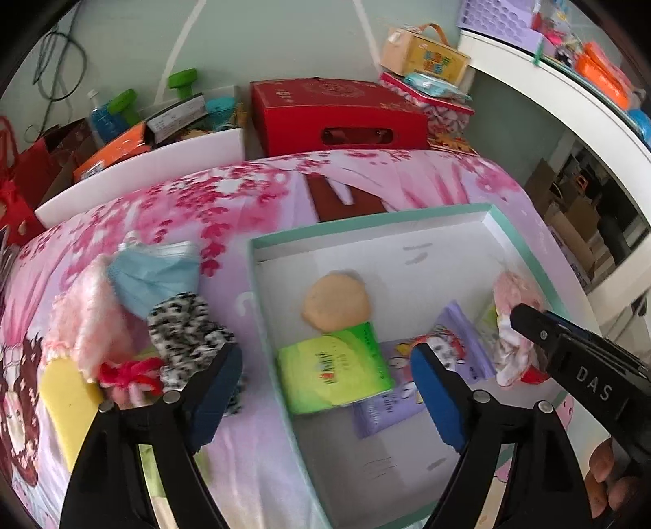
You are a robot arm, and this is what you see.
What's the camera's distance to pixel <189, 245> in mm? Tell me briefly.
175 mm, roughly.
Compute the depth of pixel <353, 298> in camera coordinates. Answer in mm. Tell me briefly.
I'd estimate 182 mm.
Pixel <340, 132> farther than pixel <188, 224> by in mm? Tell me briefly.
Roughly 148 mm farther from the camera.
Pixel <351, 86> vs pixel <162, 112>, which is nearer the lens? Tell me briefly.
Pixel <162, 112> is nearer.
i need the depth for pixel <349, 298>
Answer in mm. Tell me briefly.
182 mm, roughly.
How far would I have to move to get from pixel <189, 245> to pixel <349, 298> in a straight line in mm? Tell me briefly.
~131 mm
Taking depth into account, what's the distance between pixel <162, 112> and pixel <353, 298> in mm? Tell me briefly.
Close to 367 mm.
